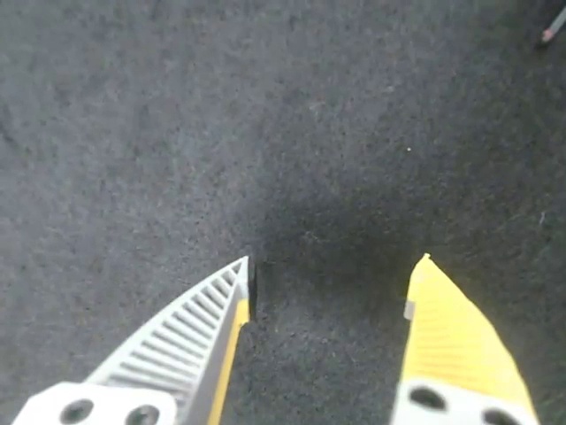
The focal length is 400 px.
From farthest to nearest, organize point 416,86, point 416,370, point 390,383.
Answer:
1. point 390,383
2. point 416,86
3. point 416,370

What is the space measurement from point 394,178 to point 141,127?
0.249 ft

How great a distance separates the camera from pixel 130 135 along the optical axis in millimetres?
118

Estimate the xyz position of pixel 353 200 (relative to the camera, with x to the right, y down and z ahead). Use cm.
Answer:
(2.4, -0.2, 12.2)

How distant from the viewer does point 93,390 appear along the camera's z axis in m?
0.073

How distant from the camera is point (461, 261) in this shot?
12.6 cm

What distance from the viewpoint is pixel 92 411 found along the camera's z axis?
6.9 cm

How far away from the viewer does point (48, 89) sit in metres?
0.115

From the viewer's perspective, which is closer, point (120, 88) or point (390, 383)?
point (120, 88)

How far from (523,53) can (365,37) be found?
1.70 inches

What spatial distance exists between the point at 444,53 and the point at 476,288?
0.237 ft

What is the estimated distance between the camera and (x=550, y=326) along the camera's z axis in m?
0.131

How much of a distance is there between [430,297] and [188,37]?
0.095 metres

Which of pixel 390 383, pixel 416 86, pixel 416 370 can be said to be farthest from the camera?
pixel 390 383

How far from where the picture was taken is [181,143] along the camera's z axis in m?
0.118

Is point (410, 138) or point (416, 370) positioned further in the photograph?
point (410, 138)

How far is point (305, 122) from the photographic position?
0.116 metres

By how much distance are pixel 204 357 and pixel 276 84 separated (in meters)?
0.073

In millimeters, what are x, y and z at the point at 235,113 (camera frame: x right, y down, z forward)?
(-11, -27, 115)

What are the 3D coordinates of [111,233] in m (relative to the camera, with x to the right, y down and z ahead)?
(-0.051, 0.008, 0.127)

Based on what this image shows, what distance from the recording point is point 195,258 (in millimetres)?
129

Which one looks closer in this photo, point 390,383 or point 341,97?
point 341,97
